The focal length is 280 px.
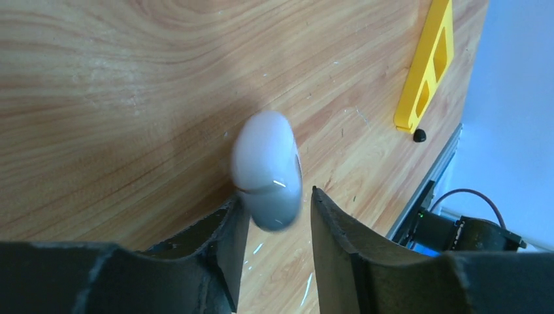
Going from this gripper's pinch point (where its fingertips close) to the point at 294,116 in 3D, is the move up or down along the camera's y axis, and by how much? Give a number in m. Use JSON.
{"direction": "up", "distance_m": 0.043}

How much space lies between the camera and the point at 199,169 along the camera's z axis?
12.5 cm

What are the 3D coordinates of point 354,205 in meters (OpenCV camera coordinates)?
(0.073, 0.046, 0.285)

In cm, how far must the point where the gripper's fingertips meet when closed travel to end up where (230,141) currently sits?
3.8

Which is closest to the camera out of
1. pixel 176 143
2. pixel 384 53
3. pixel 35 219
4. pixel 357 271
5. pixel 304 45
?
pixel 357 271

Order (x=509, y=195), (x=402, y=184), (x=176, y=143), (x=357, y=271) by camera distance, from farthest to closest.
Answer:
(x=509, y=195)
(x=402, y=184)
(x=176, y=143)
(x=357, y=271)

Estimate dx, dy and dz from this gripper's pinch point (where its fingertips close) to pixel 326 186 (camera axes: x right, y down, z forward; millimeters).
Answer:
(37, 4, 75)

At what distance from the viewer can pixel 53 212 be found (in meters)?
0.088

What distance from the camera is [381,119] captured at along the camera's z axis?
269mm

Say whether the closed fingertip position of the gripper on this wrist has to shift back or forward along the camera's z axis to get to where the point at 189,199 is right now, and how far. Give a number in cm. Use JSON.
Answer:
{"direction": "back", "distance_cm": 2.3}

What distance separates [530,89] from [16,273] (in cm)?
75.5

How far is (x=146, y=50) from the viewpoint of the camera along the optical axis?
0.094 m

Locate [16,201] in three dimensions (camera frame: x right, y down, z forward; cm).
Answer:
(-7.6, 1.2, 8.0)

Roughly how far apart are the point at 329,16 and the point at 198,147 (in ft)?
0.354

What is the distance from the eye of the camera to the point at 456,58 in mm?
423

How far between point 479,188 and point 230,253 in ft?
2.726

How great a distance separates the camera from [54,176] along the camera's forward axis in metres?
0.085

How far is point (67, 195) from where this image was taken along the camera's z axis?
0.292ft

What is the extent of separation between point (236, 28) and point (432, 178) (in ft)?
1.914

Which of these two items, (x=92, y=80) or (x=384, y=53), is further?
(x=384, y=53)

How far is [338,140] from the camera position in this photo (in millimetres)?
215

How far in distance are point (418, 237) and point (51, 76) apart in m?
0.543

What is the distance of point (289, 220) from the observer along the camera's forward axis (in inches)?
5.19

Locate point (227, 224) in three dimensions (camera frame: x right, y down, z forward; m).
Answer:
(-0.018, 0.022, 0.095)

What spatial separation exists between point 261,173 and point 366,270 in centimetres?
6.8

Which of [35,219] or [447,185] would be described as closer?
[35,219]
